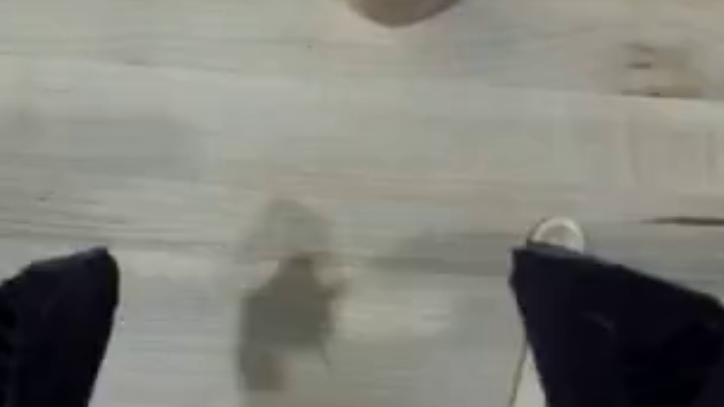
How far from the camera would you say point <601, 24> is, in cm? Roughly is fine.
43 cm.
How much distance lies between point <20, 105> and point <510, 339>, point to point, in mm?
261 mm.
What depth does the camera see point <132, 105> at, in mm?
418 mm.
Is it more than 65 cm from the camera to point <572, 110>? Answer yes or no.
No.
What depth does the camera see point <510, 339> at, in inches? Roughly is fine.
16 in.
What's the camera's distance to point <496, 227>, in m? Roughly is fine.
0.42 m.
